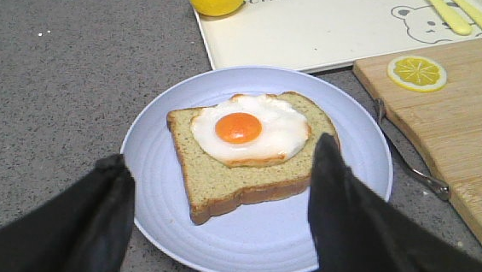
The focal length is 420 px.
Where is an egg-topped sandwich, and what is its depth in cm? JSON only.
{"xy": [251, 150], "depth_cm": 34.5}
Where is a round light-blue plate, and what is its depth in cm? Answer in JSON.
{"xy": [162, 223], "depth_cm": 32.1}
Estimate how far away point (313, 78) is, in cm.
41.5
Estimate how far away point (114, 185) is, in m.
0.10
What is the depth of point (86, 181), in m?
0.09
